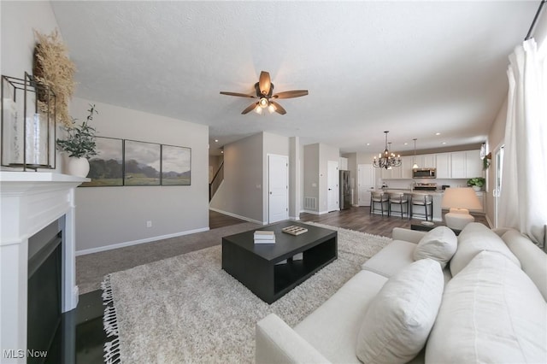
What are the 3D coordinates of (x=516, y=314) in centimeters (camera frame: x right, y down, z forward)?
(84, 45, 64)

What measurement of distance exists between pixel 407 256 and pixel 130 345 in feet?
8.25

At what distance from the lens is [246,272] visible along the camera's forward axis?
2080 millimetres

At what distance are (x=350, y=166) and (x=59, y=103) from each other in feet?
30.3

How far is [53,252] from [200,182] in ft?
9.79

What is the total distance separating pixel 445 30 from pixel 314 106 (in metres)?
1.89

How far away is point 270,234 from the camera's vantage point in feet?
7.52

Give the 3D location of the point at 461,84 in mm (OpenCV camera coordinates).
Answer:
(2688, -1402, 2654)

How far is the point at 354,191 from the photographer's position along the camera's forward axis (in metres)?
8.68

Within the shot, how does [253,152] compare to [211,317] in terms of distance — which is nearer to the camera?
[211,317]

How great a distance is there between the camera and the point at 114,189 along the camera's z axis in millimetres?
3398

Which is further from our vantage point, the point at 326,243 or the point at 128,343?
the point at 326,243

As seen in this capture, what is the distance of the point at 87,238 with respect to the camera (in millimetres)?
3121

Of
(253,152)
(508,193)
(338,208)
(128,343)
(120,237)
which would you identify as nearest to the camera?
(128,343)

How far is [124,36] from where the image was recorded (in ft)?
5.87

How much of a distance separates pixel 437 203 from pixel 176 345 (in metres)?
7.02

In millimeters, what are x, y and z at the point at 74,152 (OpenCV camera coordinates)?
(-1815, -269, 1692)

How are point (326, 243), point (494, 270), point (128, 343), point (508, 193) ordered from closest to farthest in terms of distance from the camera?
1. point (494, 270)
2. point (128, 343)
3. point (508, 193)
4. point (326, 243)

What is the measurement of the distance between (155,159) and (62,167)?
2.05 m

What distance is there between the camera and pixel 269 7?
1493 mm

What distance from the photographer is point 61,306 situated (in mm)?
1712

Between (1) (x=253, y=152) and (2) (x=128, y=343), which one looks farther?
(1) (x=253, y=152)

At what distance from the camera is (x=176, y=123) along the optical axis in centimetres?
407
